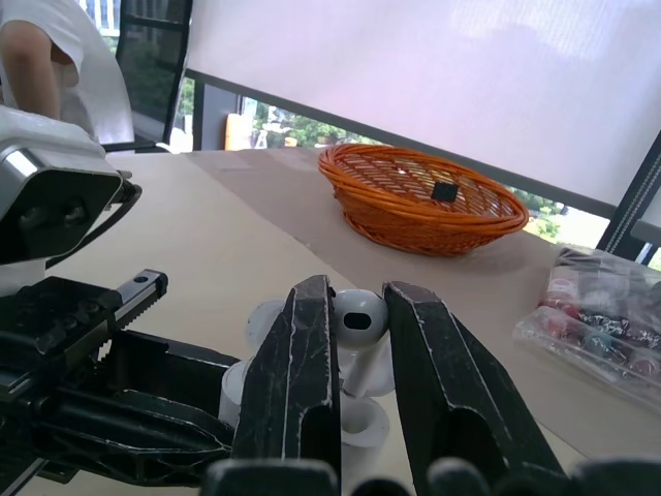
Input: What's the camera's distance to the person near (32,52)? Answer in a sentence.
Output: The depth of the person near (32,52) is 36.0 inches.
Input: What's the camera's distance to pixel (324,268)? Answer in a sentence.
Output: The depth of pixel (324,268) is 15.9 inches.
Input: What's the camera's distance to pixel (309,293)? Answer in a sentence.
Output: The depth of pixel (309,293) is 3.4 inches.
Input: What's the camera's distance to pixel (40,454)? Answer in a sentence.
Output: The depth of pixel (40,454) is 4.7 inches.
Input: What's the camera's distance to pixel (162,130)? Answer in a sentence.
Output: The depth of pixel (162,130) is 49.2 inches.
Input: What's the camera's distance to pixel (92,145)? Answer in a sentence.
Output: The depth of pixel (92,145) is 5.5 inches.
